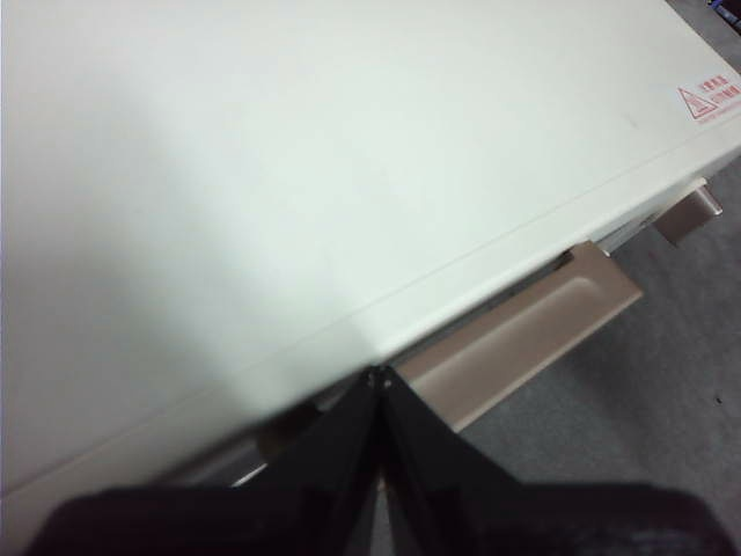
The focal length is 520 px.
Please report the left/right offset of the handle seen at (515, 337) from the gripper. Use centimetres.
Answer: right: 4.0 centimetres
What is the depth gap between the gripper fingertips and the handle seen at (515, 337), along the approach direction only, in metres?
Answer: 0.037 metres
